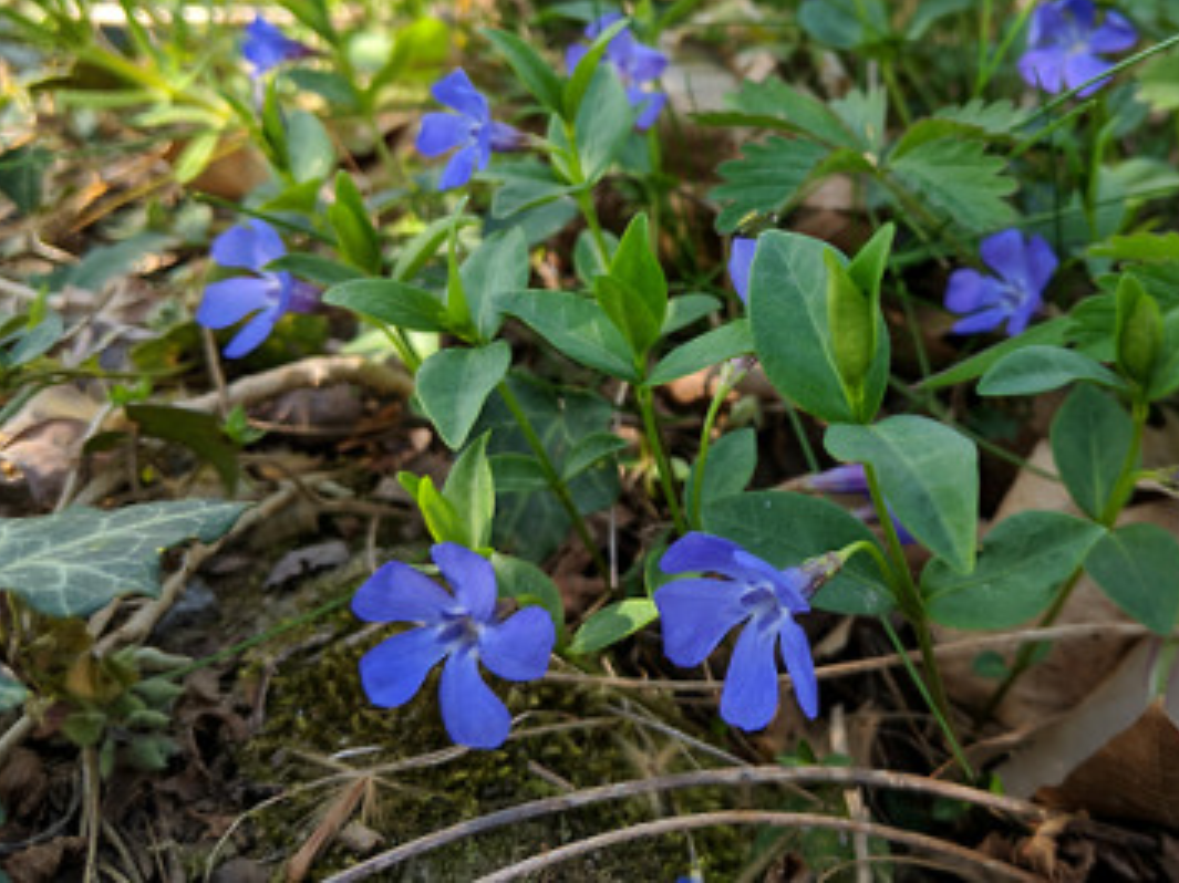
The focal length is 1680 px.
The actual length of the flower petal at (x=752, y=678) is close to 0.015 m.
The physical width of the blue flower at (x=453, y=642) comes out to 0.027 m.
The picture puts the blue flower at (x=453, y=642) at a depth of 0.239 m.
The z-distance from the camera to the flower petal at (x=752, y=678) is 0.228 m.
